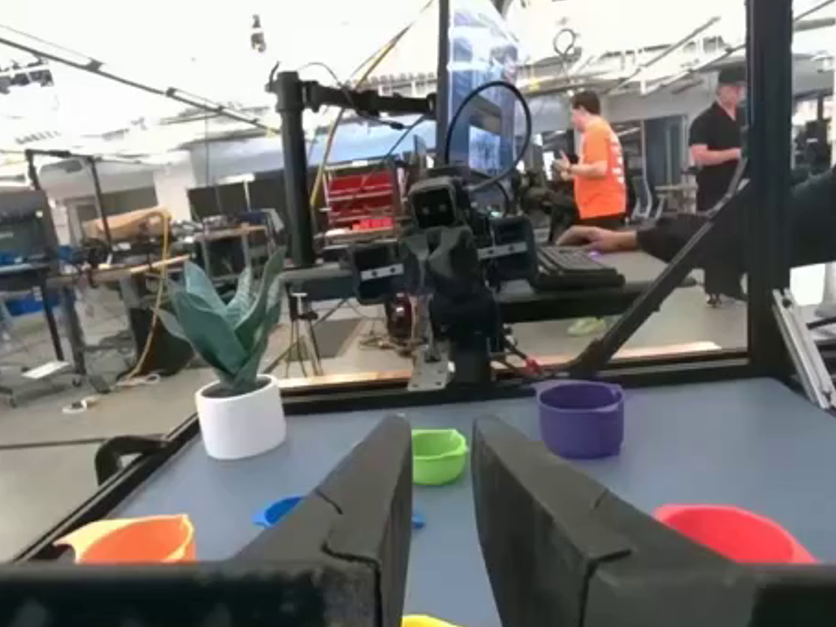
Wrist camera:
Operator: Hit the orange cup at [150, 539] from its left side, as seen in the image: would it move toward the picture's middle?
Options: no | yes
Robot: yes
Operator: If the robot finishes with the orange cup at [150, 539] and moves on to the purple cup at [573, 437], is its sideways motion in the image to the left or right?
Options: left | right
Robot: right
Operator: If the purple cup at [573, 437] were pushed directly toward the centre of the photo, which way would it move in the image, right or left?
Options: left | right
Robot: left
